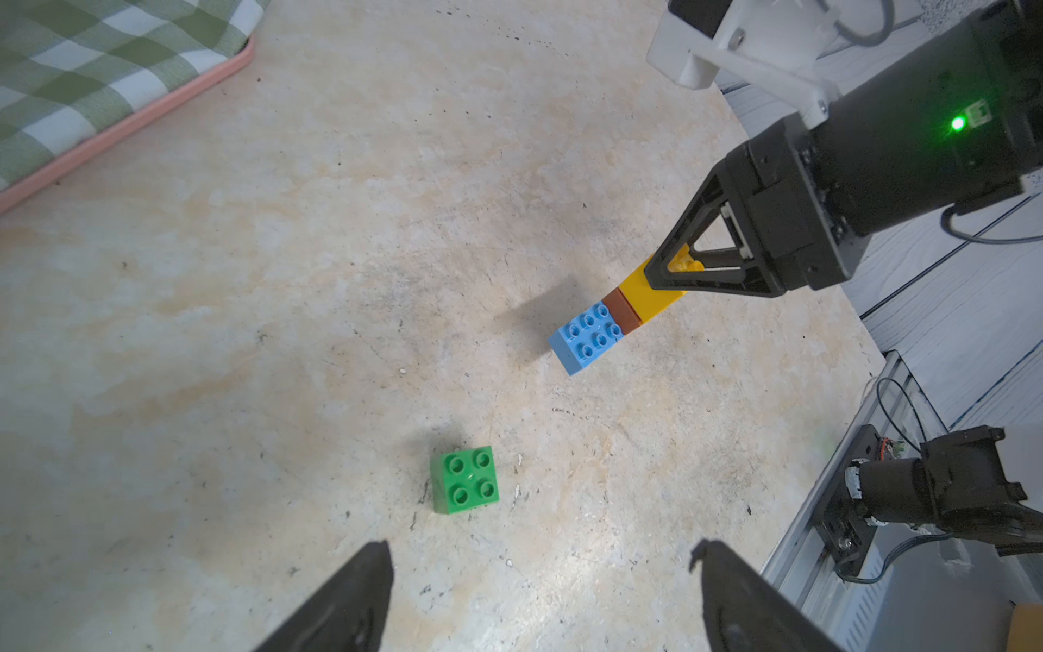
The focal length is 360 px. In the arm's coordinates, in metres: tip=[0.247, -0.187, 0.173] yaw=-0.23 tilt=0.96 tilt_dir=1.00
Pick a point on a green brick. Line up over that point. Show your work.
Green brick: at (462, 471)
Where the gripper would land: (423, 530)
Error right in the image ≈ 0.011 m
Error up in the image ≈ 0.029 m
Image right, in the arm's axes = (cos(yaw), sin(yaw)) = (cos(-0.23), sin(-0.23)) = (0.974, -0.228)
Image up, in the arm's axes = (-sin(yaw), cos(yaw)) = (0.228, 0.974)
Move = error right · image right + error up · image up = 0.011 · (0.974, -0.228) + 0.029 · (0.228, 0.974) = (0.017, 0.026) m
New position = tip + move = (0.247, -0.187) + (0.017, 0.026) = (0.264, -0.161) m
Length of the move = √(0.017² + 0.026²) = 0.031 m
Lined up to begin with (within 0.02 m)? 0.031 ≥ 0.02, so no
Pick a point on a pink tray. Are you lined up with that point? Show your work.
Pink tray: at (171, 100)
Where the gripper would land: (423, 530)
Error right in the image ≈ -0.187 m
Error up in the image ≈ 0.233 m
Image right, in the arm's axes = (cos(yaw), sin(yaw)) = (cos(-0.23), sin(-0.23)) = (0.974, -0.228)
Image up, in the arm's axes = (-sin(yaw), cos(yaw)) = (0.228, 0.974)
Move = error right · image right + error up · image up = -0.187 · (0.974, -0.228) + 0.233 · (0.228, 0.974) = (-0.129, 0.270) m
New position = tip + move = (0.247, -0.187) + (-0.129, 0.270) = (0.118, 0.083) m
Length of the move = √((-0.129)² + 0.270²) = 0.299 m
Lined up (within 0.02 m)? 0.299 ≥ 0.02, so no
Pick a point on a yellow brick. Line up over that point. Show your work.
Yellow brick: at (649, 302)
Where the gripper would land: (423, 530)
Error right in the image ≈ 0.125 m
Error up in the image ≈ 0.137 m
Image right, in the arm's axes = (cos(yaw), sin(yaw)) = (cos(-0.23), sin(-0.23)) = (0.974, -0.228)
Image up, in the arm's axes = (-sin(yaw), cos(yaw)) = (0.228, 0.974)
Move = error right · image right + error up · image up = 0.125 · (0.974, -0.228) + 0.137 · (0.228, 0.974) = (0.153, 0.105) m
New position = tip + move = (0.247, -0.187) + (0.153, 0.105) = (0.400, -0.082) m
Length of the move = √(0.153² + 0.105²) = 0.186 m
Lined up to begin with (within 0.02 m)? 0.186 ≥ 0.02, so no
